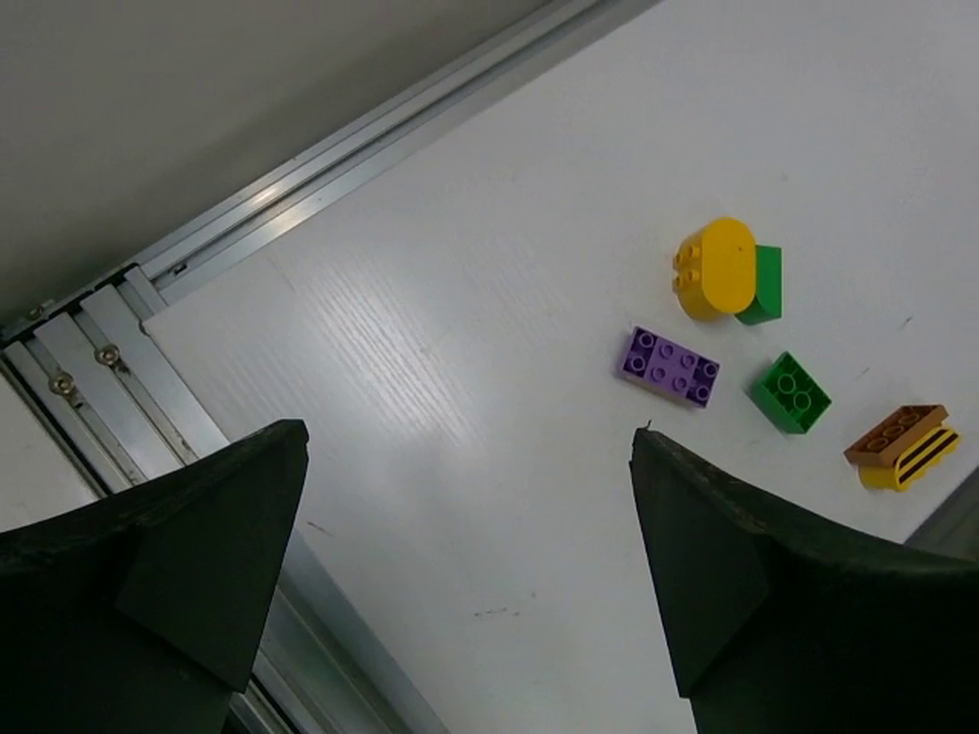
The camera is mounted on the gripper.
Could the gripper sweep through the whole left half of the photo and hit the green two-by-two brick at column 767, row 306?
no
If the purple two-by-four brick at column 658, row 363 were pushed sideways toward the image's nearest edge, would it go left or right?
right
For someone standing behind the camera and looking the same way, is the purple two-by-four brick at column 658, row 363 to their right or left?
right
